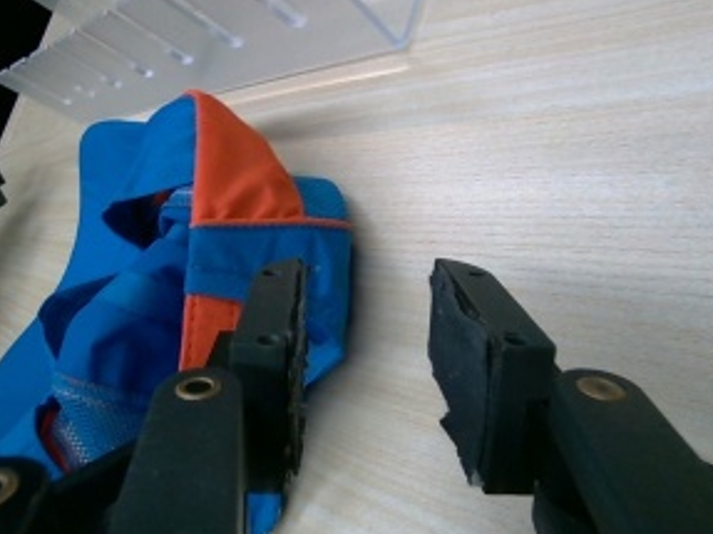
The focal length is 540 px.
Operator: i need the depth for pixel (227, 237)
(Unit: cm) Answer in JSON.
Robot: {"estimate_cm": 14.9}
Operator: distance from camera to pixel (284, 6)? (Unit: cm) Answer in JSON.
Robot: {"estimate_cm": 19.1}
Operator: Distance of pixel (679, 237) from camera < 7 cm? Answer in JSON.
Robot: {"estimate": false}
Operator: Please tell me the depth of pixel (614, 75) as seen from the camera. (Unit: cm) Answer in JSON.
Robot: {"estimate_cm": 14.7}
Operator: I'd like the distance from the camera to pixel (314, 445). (Unit: cm) Answer in JSON.
Robot: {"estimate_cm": 16.8}
Operator: Find the distance between pixel (468, 224) and pixel (614, 75). (Unit: cm) Answer in JSON.
Robot: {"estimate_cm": 5.4}
Operator: What's the depth to pixel (468, 224)? (Unit: cm) Answer in JSON.
Robot: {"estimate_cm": 15.9}
